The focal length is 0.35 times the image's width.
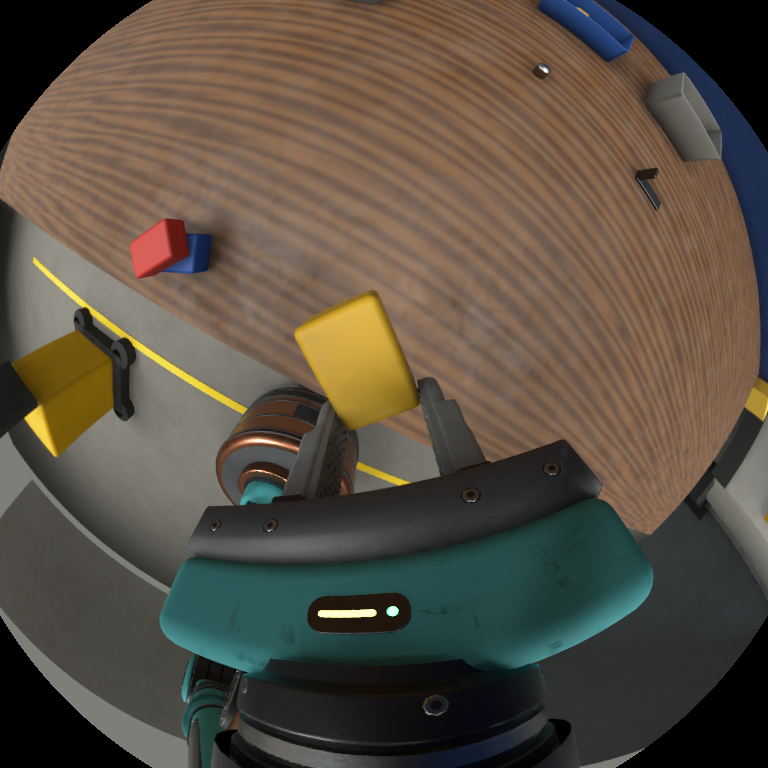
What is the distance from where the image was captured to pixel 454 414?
10.7 cm

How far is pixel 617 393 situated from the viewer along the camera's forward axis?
12.44 inches

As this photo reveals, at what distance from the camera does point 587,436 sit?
13.73 inches

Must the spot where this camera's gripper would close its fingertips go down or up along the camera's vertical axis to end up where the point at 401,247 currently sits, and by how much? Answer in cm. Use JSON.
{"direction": "up", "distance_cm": 14.3}

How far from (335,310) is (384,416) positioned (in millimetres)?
57

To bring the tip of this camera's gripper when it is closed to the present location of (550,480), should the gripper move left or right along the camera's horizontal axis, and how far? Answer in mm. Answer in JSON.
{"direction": "right", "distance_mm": 39}

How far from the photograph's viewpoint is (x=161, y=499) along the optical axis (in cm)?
168.6

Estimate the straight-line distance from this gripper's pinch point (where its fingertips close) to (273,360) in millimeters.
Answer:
184

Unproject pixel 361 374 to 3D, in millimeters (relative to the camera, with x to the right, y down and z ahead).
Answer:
(-10, -4, 124)

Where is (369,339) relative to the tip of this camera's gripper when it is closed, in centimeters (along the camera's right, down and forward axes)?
(-0.5, -3.1, -3.5)

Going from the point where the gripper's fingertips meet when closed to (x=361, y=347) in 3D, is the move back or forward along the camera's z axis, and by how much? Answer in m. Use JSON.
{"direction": "back", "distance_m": 0.034}

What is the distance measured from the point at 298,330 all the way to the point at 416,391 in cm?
6.3

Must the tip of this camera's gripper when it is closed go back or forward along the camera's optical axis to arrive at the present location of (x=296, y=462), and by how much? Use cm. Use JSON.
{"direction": "back", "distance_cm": 4.9}

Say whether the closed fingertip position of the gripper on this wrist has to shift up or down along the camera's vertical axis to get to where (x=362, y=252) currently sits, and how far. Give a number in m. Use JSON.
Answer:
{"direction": "up", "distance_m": 0.138}

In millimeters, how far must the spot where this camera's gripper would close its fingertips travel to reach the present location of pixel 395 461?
1360

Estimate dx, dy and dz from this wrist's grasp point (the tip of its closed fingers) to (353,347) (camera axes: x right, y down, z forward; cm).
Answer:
(-1.2, -2.8, -3.4)

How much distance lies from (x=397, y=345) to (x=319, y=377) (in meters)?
0.039

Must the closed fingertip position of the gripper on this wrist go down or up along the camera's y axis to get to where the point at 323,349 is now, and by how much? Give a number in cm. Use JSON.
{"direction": "up", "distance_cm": 2.7}

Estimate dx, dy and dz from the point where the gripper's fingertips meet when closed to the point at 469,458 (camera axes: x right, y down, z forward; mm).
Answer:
(29, 13, -70)

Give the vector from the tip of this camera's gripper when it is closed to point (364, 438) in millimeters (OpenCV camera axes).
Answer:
(-99, 270, 1221)
